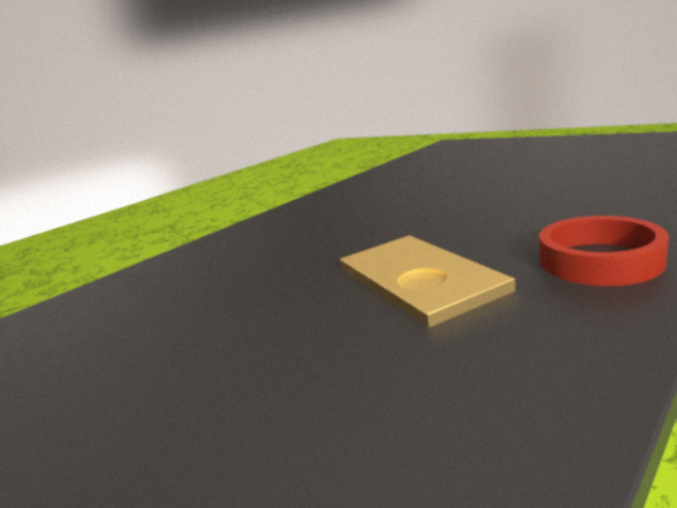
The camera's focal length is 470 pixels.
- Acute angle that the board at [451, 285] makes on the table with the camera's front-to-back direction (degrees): 22 degrees
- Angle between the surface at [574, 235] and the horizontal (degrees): 90 degrees
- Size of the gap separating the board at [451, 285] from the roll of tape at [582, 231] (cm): 4.0 centimetres
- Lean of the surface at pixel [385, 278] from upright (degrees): 89 degrees
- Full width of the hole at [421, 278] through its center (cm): 4.1 centimetres
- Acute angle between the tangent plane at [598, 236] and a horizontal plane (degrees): 90 degrees
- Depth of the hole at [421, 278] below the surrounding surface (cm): 0.3 centimetres
